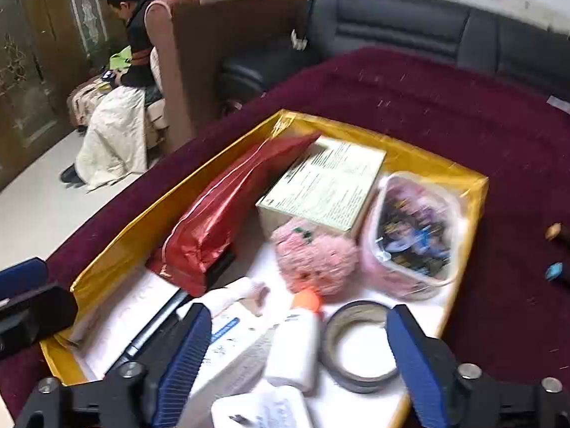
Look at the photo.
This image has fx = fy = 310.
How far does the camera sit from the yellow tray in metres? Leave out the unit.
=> 0.221
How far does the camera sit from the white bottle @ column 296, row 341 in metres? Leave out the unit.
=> 0.168
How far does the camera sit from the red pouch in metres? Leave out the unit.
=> 0.204
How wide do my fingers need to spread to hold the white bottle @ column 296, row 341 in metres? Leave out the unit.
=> 0.027
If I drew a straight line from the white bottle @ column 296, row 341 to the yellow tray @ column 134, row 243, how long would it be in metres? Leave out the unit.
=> 0.149
